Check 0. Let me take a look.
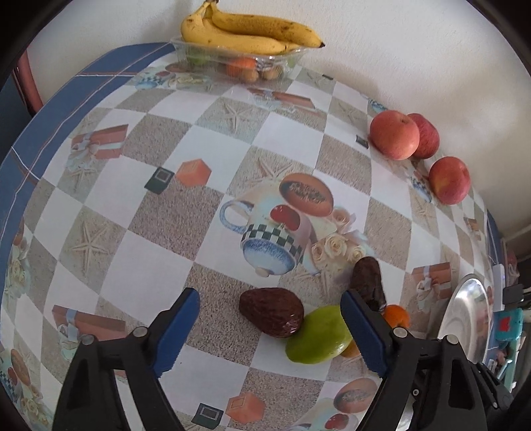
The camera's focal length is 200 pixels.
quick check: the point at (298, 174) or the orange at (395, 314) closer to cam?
orange at (395, 314)
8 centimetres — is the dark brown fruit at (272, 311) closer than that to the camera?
no
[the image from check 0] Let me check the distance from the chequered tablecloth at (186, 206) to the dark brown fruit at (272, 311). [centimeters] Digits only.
11
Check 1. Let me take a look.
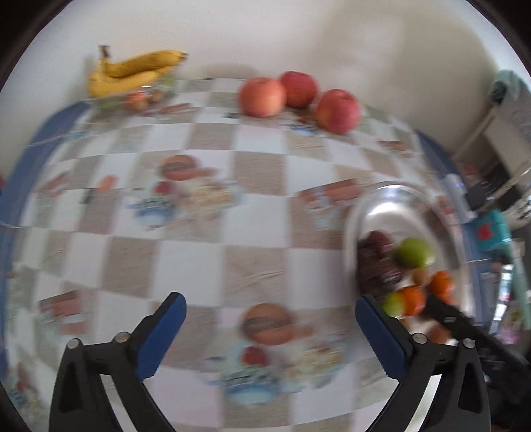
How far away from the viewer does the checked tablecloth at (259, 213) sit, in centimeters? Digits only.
22
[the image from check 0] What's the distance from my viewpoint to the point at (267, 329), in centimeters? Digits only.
13
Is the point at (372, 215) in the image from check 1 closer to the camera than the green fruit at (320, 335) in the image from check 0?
no
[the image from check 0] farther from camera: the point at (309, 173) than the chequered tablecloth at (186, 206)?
yes
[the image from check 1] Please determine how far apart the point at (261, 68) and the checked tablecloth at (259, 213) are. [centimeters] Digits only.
36
